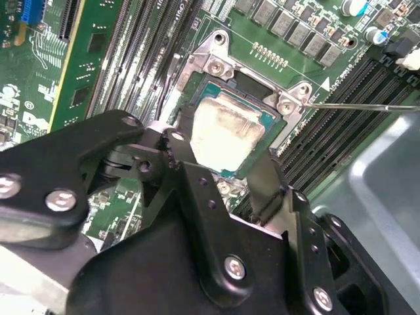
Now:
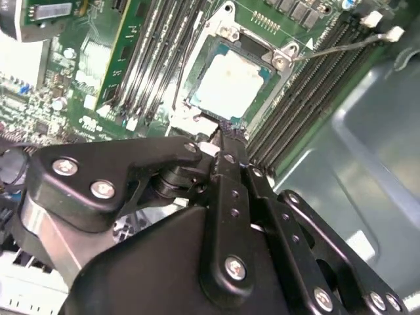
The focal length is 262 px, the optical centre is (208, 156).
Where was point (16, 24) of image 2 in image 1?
out of view
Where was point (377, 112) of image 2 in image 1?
[413, 177]
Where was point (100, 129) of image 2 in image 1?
hidden
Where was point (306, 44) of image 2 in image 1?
[322, 85]
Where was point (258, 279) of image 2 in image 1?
on the gripper
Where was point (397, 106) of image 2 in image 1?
out of view
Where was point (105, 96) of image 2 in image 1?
hidden
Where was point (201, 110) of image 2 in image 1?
hidden
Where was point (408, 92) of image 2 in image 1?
out of view
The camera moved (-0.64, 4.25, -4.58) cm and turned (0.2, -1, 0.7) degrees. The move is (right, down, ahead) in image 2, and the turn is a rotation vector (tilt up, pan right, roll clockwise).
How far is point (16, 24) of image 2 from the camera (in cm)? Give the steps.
Match in image 1: out of view, so can't triangulate
Depth ≈ 12.6 cm
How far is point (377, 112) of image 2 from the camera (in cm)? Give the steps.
Match in image 1: (413, 177)
Lens distortion: small
With the camera's turn undone = (413, 177) rotated by (-0.2, 1, -0.7) degrees = (421, 176)
Disparity in y = 176 - 112 = 64 px
Pixels from centre = 176 - 156 = 20 px
Depth = (focal length * move down - pixels from centre * move ahead) / disparity = (262 * 4.25 - 20 * (-4.58)) / 64 = (1113.5 - (-91.6)) / 64 = 1205.1 / 64 = 18.8 cm
